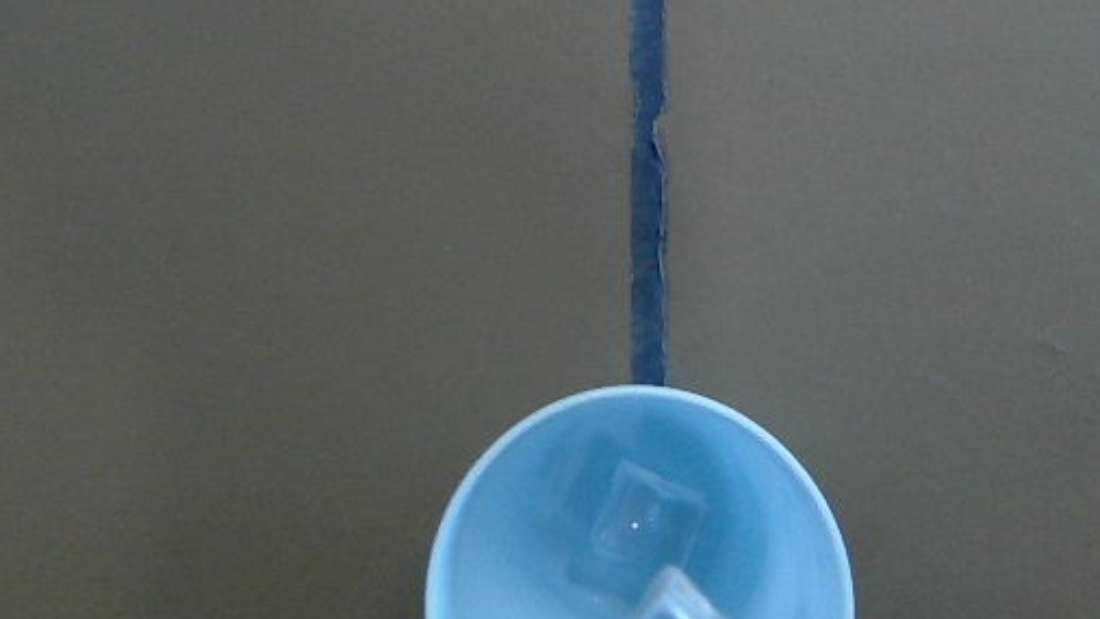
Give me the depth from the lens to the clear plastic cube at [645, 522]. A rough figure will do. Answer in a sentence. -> The estimated depth of the clear plastic cube at [645, 522] from the camera is 25 cm.
